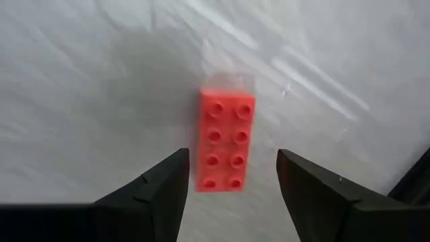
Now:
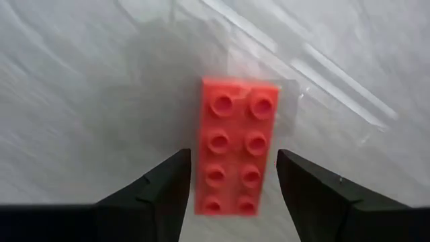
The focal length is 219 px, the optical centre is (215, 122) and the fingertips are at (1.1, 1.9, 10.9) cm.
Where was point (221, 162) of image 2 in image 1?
[216, 150]
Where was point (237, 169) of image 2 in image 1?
[227, 156]
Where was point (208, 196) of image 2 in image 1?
[206, 177]
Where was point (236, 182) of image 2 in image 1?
[227, 165]
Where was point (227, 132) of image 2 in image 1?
[220, 129]
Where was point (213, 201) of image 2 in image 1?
[210, 179]
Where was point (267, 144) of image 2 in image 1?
[249, 137]
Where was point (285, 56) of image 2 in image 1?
[267, 58]
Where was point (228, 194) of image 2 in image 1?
[221, 175]
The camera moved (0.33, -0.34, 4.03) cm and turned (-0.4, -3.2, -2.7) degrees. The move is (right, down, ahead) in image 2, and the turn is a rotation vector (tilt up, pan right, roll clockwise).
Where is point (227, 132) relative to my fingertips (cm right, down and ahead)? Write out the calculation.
Match in image 1: (220, 129)
Lens distortion: small
Without the rotation = (220, 129) rotated by (0.4, 3.2, 2.7) degrees = (232, 128)
Shift in x = 232 - 227 = 5 px, too small to triangulate
Depth by eye ≈ 9.0 cm
Right of the camera = (x - centre x) · depth / focal length = (227 - 215) · 9.0 / 219 = 0.5 cm
Down from the camera = (y - centre y) · depth / focal length = (132 - 122) · 9.0 / 219 = 0.4 cm
From the fingertips = (right, down, depth) - fingertips = (0.5, 0.4, 9.0) - (1.1, 1.9, 10.9) = (-0.6, -1.5, -1.9) cm
Between the fingers? no
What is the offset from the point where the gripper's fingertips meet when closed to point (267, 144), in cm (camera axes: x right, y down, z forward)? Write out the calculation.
Match in image 1: (249, 137)
Lens distortion: small
Without the rotation = (249, 137) rotated by (0.4, 3.2, 2.7) degrees = (261, 138)
Shift in x = 261 - 267 = -6 px, too small to triangulate
Depth by eye ≈ 9.3 cm
Right of the camera = (x - centre x) · depth / focal length = (267 - 215) · 9.3 / 219 = 2.2 cm
Down from the camera = (y - centre y) · depth / focal length = (144 - 122) · 9.3 / 219 = 0.9 cm
From the fingertips = (right, down, depth) - fingertips = (2.2, 0.9, 9.3) - (1.1, 1.9, 10.9) = (1.1, -1.0, -1.6) cm
Between the fingers? maybe
